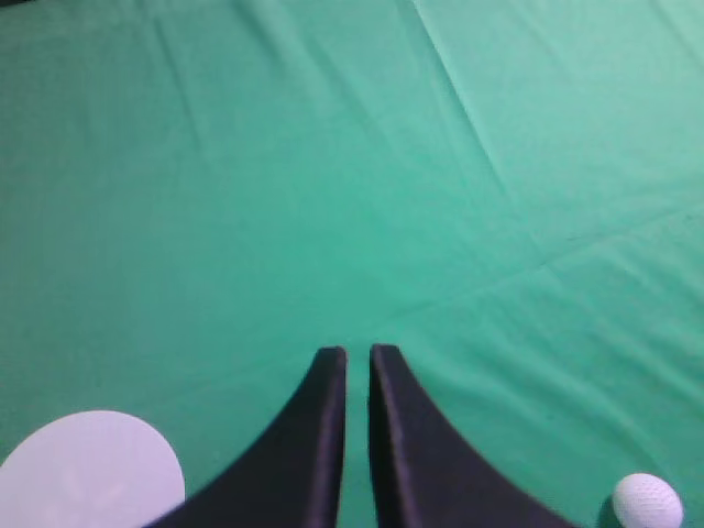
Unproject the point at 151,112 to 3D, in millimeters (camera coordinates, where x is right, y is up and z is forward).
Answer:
(-163, 108, 441)

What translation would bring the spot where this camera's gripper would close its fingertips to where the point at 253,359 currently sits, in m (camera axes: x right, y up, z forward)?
(-0.072, -0.049, 0.264)

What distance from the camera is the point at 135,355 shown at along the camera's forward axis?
0.380m

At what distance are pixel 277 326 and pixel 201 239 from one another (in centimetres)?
8.9

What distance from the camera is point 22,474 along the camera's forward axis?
13.40 inches

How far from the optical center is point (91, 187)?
417 mm

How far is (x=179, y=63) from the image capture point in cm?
45.8

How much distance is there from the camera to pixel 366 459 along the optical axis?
368mm

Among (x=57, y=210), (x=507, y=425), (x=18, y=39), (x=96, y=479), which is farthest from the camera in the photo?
(x=18, y=39)

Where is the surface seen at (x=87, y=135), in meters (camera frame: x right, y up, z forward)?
(-0.209, 0.087, 0.431)

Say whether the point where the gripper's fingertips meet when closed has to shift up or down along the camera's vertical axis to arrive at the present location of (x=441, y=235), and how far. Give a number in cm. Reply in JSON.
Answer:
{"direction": "up", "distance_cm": 3.9}

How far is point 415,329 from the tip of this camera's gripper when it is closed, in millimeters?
284

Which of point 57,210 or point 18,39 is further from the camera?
point 18,39

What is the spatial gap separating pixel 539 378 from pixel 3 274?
0.392 metres

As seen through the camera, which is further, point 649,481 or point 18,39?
point 18,39

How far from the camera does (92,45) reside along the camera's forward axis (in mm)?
457

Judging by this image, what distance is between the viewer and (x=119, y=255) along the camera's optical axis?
40.2 centimetres

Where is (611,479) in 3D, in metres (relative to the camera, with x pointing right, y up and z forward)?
(0.177, -0.160, 0.374)

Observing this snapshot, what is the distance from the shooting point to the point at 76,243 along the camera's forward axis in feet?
1.320

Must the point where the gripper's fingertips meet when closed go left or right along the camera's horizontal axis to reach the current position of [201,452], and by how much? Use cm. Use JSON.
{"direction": "left", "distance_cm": 10.2}

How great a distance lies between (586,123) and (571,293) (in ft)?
0.504

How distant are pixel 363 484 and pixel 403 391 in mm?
298

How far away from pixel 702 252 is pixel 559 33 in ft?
0.743

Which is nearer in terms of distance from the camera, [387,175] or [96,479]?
[96,479]

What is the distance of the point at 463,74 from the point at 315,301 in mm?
241

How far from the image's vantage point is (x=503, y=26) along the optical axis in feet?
1.622

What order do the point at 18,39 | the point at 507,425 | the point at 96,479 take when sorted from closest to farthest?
1. the point at 96,479
2. the point at 507,425
3. the point at 18,39
